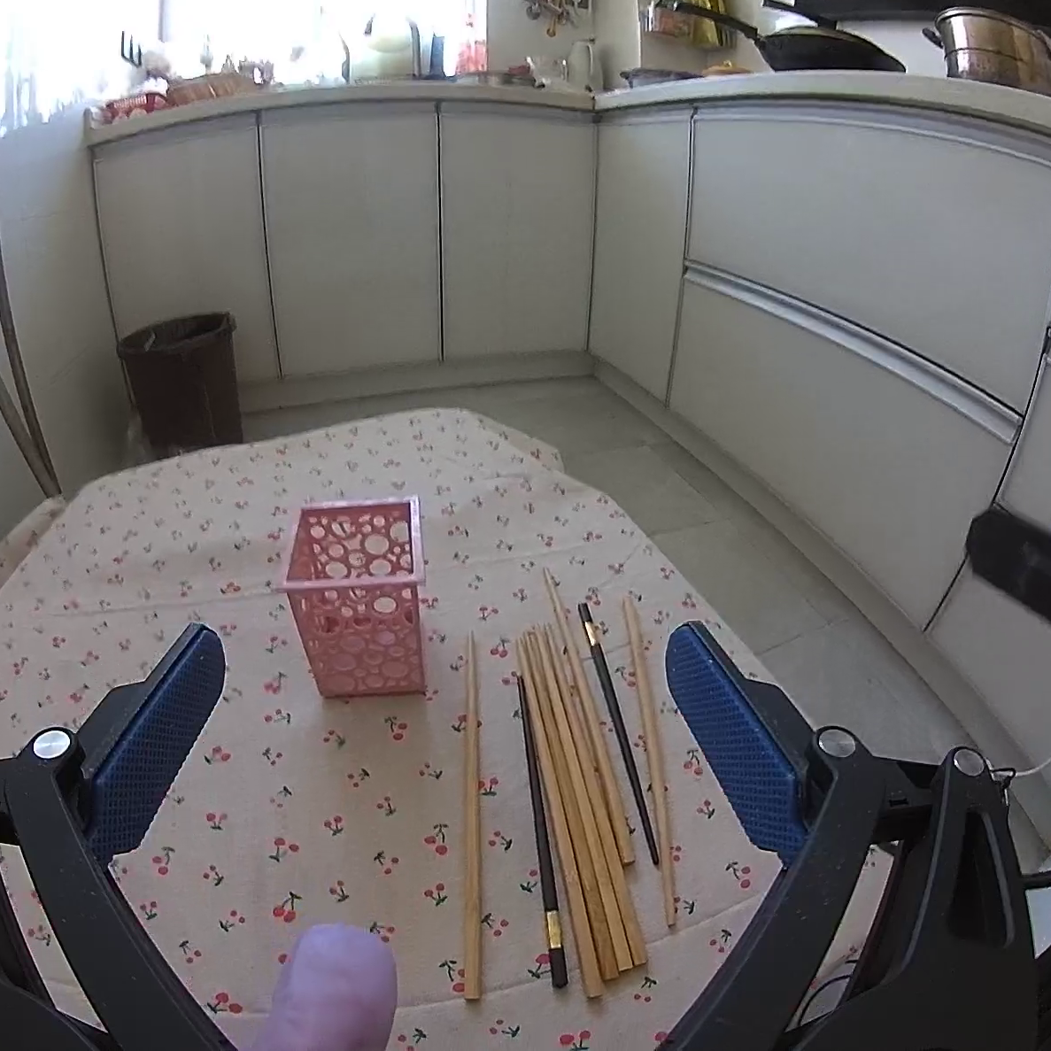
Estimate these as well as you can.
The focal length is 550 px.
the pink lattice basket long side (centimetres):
12.1
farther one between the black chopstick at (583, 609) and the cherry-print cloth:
black chopstick
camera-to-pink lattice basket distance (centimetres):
34.7
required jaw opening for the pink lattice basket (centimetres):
6.8
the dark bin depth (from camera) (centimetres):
93.3
